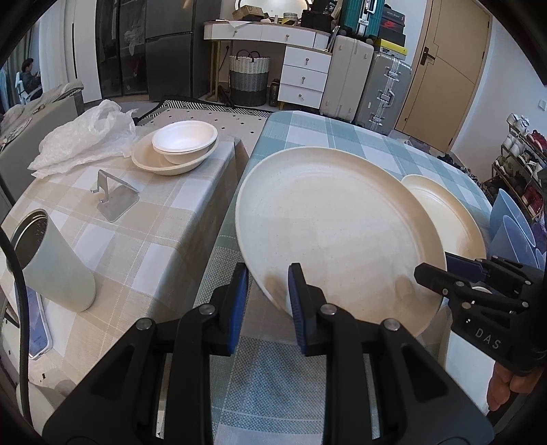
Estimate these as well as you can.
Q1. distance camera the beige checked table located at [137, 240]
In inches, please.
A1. 12.9 inches

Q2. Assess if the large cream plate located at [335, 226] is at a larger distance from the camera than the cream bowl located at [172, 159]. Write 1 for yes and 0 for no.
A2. 0

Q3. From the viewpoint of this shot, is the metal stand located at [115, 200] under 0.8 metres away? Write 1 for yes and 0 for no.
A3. 1

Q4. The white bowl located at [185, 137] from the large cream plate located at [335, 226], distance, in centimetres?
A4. 45.1 centimetres

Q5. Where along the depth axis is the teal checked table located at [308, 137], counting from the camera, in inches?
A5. 17.2 inches

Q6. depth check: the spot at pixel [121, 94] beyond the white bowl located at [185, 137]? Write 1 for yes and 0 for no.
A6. 1

